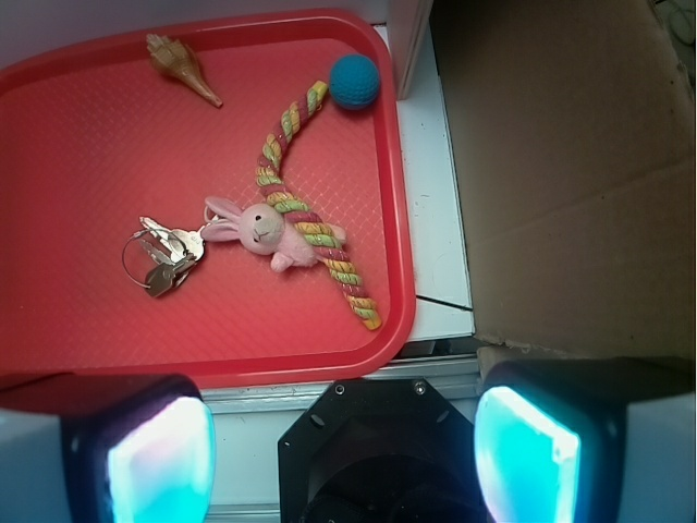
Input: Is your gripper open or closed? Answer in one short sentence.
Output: My gripper is open.
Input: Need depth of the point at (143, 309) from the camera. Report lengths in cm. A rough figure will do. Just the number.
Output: 29
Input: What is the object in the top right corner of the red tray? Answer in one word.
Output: Ball
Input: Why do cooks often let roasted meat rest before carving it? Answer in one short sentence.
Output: Resting helps the meat keep its juices when it is cut.
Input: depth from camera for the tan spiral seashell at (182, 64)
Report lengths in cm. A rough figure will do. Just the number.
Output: 30
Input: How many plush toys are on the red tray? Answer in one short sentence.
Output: There is one plush toy on the tray.
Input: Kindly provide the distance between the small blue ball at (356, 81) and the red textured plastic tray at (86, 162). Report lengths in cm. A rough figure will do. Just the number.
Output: 25
